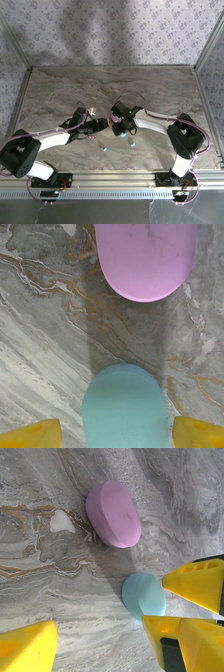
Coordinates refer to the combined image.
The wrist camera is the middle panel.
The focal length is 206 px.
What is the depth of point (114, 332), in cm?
11.4
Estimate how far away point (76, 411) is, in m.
0.12
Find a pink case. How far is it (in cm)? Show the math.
Location: (146, 255)
Opposite edges: (99, 263), (193, 263)
Size in pixels = 193 - 99 = 94 px
True size: about 3.8 cm
Distance = focal length * true size / size in pixels = 206 * 3.8 / 94 = 8.3 cm
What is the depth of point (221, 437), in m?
0.07
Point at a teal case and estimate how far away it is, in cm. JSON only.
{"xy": [125, 418], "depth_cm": 9.4}
